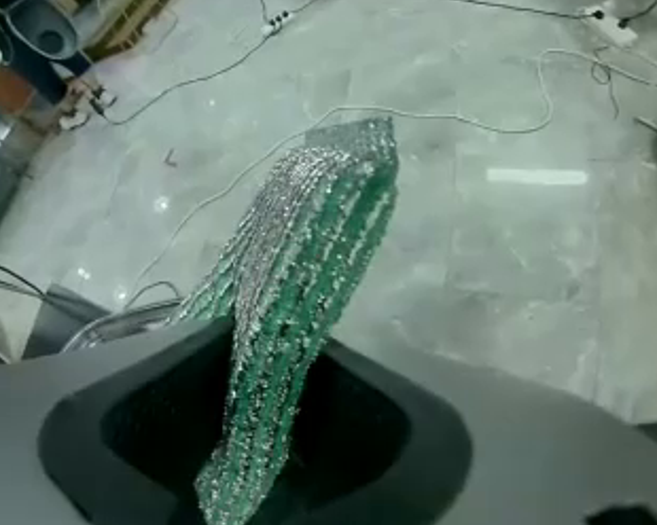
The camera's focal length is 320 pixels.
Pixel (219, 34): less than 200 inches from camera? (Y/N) Y
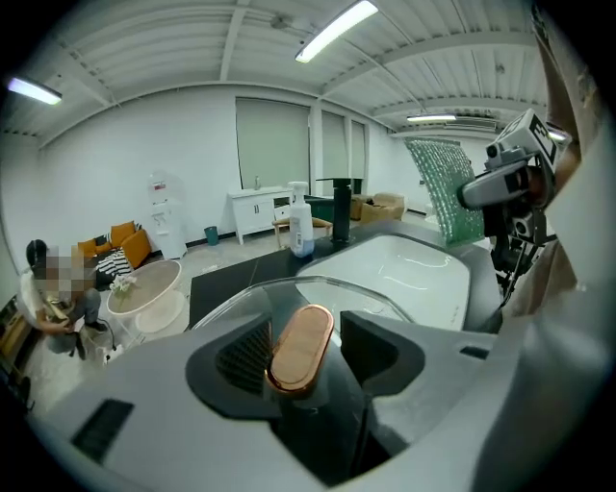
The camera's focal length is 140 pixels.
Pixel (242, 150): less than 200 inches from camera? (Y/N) Y
